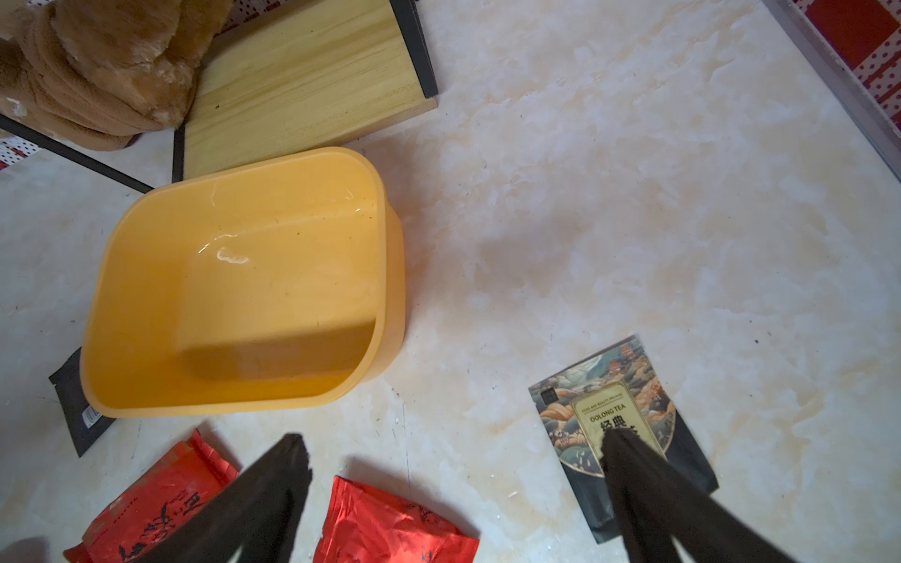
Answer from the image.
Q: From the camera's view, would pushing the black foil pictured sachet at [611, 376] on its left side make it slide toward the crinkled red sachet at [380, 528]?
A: No
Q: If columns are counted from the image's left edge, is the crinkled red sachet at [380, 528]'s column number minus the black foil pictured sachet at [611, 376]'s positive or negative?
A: Negative
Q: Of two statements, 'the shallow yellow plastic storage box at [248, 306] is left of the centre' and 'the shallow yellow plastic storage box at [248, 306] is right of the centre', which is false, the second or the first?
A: The second
